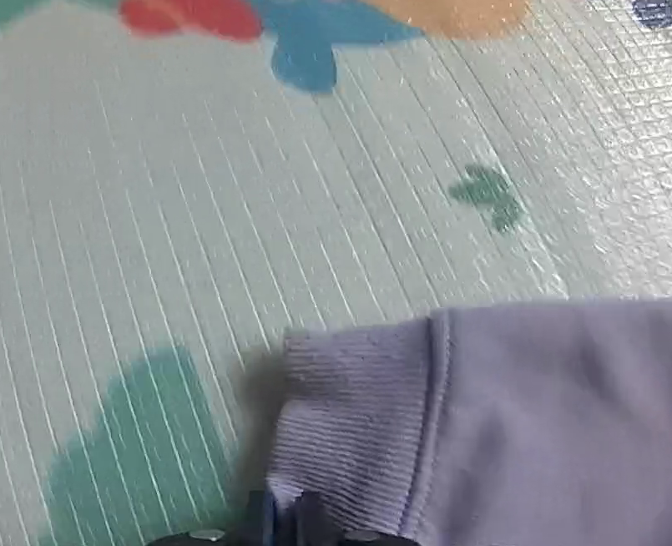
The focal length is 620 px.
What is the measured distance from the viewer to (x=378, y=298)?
7.69 inches

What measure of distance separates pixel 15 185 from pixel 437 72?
0.539ft

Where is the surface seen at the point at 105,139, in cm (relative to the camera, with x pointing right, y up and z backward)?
(-8.5, 5.3, -21.9)

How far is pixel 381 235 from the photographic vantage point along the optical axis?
8.04 inches

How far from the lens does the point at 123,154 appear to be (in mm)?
217

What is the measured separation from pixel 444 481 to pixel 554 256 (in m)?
0.092

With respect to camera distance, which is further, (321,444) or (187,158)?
(187,158)

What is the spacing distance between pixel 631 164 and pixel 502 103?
5.5 cm

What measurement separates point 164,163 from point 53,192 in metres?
0.043

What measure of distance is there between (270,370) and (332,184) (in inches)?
2.65

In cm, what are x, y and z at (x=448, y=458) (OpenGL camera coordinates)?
(2.9, -4.6, -14.9)

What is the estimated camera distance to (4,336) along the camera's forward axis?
0.189 m

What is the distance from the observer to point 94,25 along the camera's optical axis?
9.39 inches

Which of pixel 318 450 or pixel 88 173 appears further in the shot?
pixel 88 173

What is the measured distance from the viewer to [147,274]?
0.199 metres

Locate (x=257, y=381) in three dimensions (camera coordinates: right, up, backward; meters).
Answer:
(-0.024, -0.033, -0.186)

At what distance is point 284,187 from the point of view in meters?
0.210

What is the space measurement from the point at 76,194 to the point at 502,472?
0.169m

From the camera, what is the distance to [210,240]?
20.3cm

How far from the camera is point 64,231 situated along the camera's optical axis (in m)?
0.204
